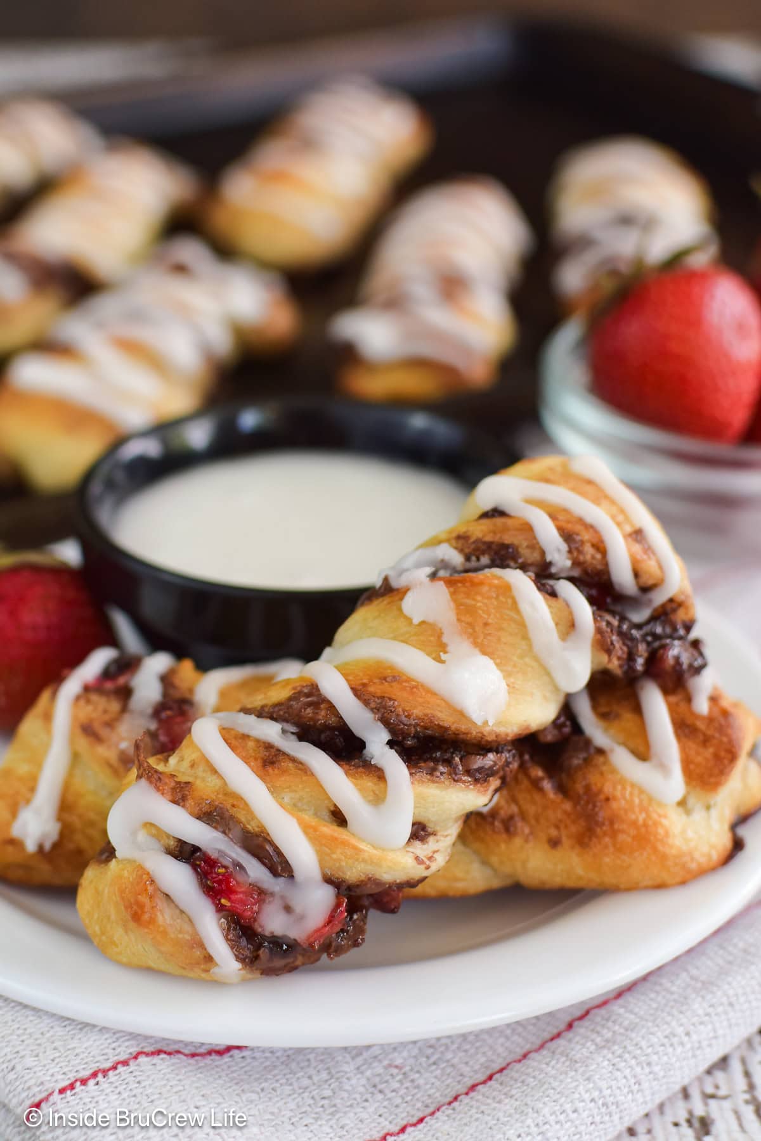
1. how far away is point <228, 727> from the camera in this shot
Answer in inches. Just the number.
12.2
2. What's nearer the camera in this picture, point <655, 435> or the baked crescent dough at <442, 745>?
baked crescent dough at <442, 745>
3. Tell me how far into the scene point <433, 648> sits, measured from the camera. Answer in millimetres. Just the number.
311
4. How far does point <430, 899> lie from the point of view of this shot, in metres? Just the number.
0.338
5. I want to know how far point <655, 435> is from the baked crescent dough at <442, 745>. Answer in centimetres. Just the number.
16.7
